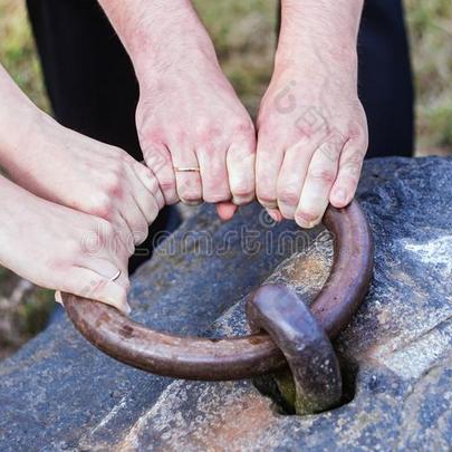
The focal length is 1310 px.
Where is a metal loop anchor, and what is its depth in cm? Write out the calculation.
Position in the image: (246, 347)
Edge pixels: (107, 354), (371, 273)
Size in pixels = √((371 − 107)² + (354 − 273)²) = 276 px
Physical size ≈ 21.0 cm
Depth = focal length × physical size ÷ size in pixels = 1310 × 21.0 ÷ 276 = 99.7 cm
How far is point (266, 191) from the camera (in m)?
1.130
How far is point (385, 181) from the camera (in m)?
1.221
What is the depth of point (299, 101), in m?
1.147
